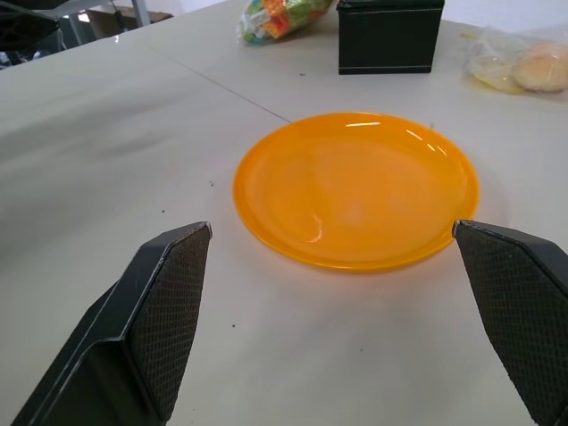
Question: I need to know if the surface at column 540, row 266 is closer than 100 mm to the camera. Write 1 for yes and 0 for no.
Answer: 1

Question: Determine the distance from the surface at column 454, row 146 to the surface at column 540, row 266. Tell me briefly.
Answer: 264 mm or so.

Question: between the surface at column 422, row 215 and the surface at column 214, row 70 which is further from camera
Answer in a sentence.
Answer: My answer is the surface at column 214, row 70.

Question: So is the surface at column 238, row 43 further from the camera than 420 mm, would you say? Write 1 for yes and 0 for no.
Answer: 1

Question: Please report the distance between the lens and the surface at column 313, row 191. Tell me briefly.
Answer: Close to 307 mm.

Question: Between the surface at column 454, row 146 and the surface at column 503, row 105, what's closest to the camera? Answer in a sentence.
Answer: I'd say the surface at column 454, row 146.

